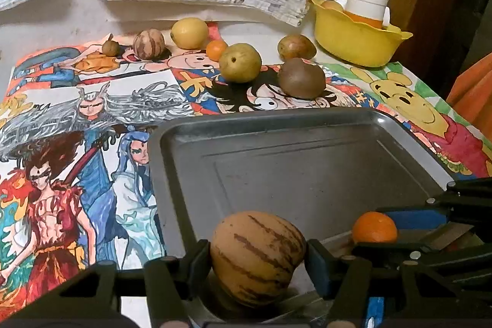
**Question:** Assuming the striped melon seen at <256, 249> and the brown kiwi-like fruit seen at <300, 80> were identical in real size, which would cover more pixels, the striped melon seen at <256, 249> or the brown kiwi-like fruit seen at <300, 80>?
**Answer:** the striped melon

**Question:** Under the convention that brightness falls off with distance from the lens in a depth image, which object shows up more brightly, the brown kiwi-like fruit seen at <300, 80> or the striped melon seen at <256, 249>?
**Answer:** the striped melon

